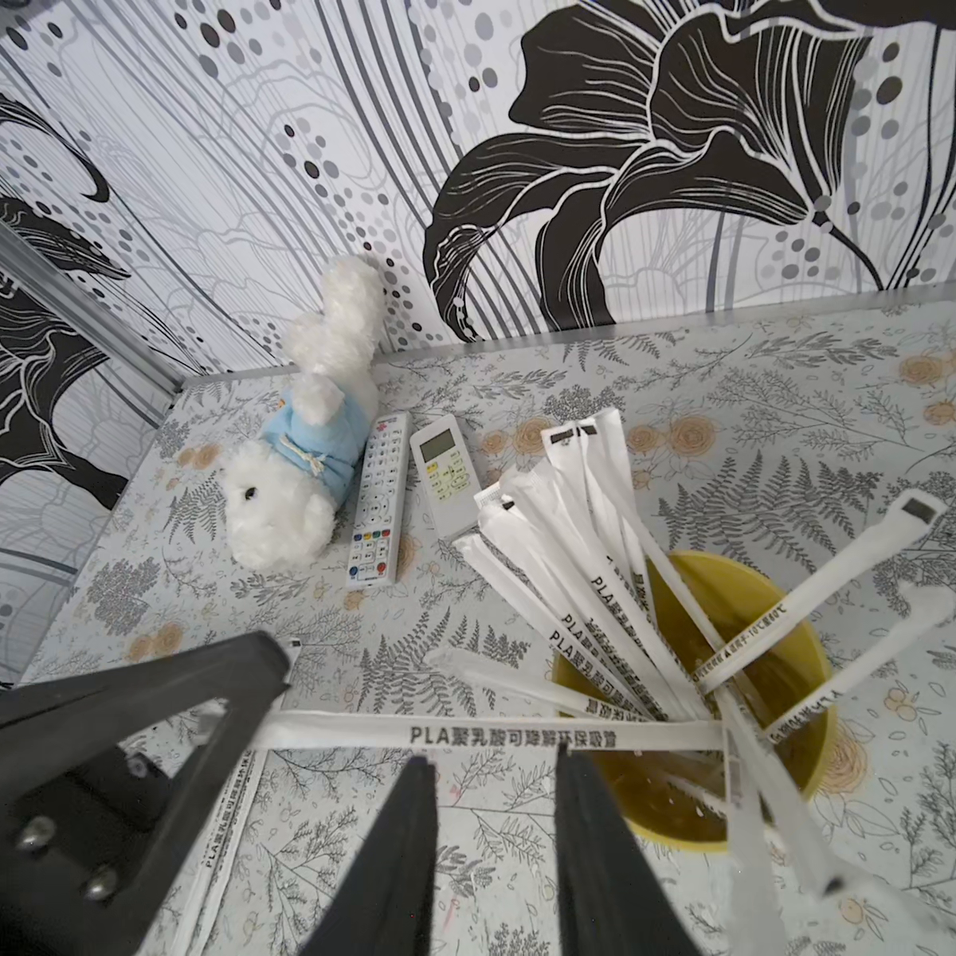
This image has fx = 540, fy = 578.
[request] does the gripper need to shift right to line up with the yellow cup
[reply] yes
